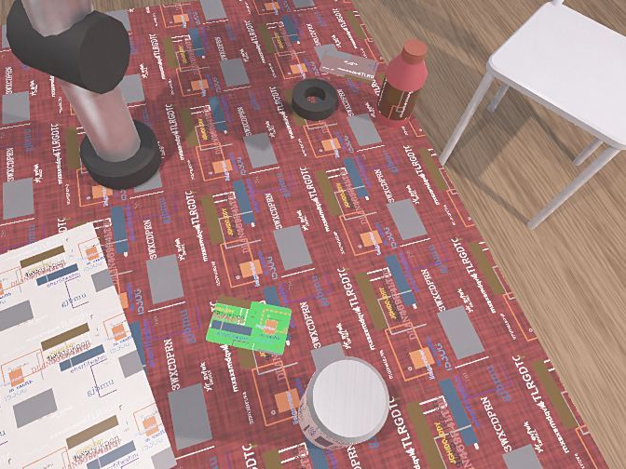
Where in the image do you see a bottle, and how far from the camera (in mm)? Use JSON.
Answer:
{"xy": [401, 85], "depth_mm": 582}

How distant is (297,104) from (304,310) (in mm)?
298

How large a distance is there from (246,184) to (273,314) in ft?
0.591

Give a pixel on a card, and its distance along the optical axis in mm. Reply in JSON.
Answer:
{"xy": [249, 325], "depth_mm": 492}

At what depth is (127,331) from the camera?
476mm

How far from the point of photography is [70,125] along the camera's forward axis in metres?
0.600

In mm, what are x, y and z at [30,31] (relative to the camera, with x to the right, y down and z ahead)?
(-251, -180, 386)

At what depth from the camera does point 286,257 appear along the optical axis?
1.761 feet

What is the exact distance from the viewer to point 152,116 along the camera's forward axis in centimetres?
62.0

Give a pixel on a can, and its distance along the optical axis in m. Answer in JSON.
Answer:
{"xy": [344, 403], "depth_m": 0.348}

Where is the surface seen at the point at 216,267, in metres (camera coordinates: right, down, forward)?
(-0.115, 0.039, 0.522)

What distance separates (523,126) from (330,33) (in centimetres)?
132.5

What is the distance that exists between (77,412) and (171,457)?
10.5 centimetres

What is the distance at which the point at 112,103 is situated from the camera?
46.7cm

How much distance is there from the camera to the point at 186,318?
1.607ft

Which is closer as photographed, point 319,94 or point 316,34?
point 319,94

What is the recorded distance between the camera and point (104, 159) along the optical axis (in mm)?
535

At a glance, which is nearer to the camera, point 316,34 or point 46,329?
point 46,329

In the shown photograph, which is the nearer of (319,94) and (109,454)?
(109,454)

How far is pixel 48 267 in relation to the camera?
0.502m
